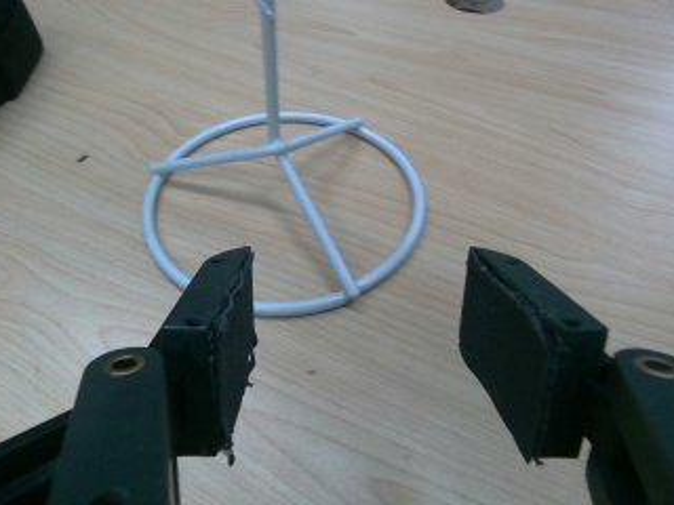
deeper of point x=201, y=316 and point x=656, y=171:
point x=656, y=171
sensor-to-point x=453, y=253 distance:
209 millimeters
more distant of point x=95, y=384 / point x=422, y=455:
point x=422, y=455
lens-to-point x=47, y=120 distance:
263 millimeters
point x=502, y=89 range from camera:
297 millimeters
spatial distance point x=95, y=384 to point x=656, y=171:
284 millimeters
Euclidean point x=201, y=316–point x=453, y=253:
155 millimeters
measured distance point x=47, y=120 to point x=502, y=89:
281 millimeters
